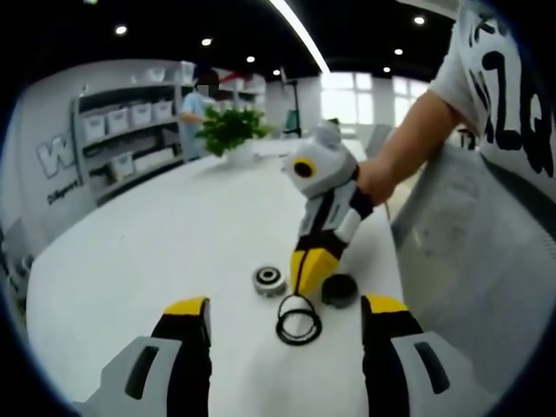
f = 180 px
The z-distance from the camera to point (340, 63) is 369 centimetres.
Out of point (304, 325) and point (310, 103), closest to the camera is point (304, 325).
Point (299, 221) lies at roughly 36 centimetres from the camera.
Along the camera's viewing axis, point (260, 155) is 106 centimetres out.
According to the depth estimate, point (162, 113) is 167 centimetres from the camera.
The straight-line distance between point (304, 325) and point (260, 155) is 102 centimetres.
